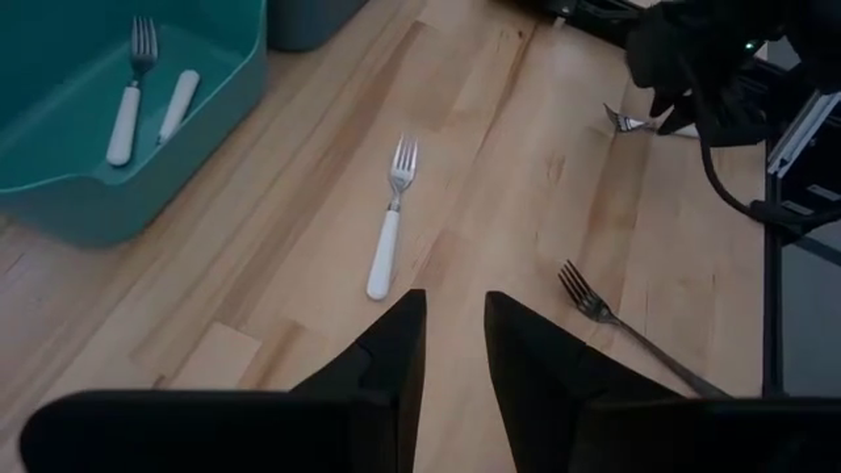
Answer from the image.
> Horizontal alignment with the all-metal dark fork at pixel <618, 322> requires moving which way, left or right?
I'm going with right.
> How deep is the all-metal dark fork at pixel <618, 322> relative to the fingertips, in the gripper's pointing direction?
Approximately 9.9 in.
